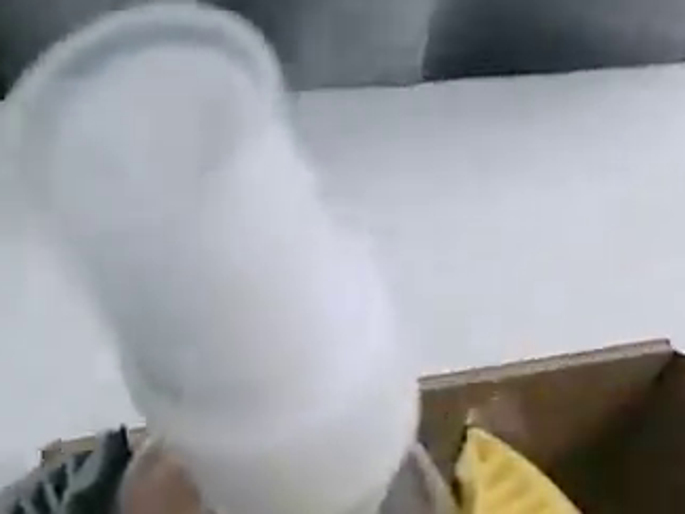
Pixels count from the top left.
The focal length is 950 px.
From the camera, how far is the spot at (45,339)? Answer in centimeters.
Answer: 29.5
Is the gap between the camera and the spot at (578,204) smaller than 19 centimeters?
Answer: No.
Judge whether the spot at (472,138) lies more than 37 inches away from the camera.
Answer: No.
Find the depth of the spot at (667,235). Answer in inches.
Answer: 15.0
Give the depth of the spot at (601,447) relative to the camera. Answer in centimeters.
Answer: 27.3
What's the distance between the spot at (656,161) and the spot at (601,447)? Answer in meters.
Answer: 0.174
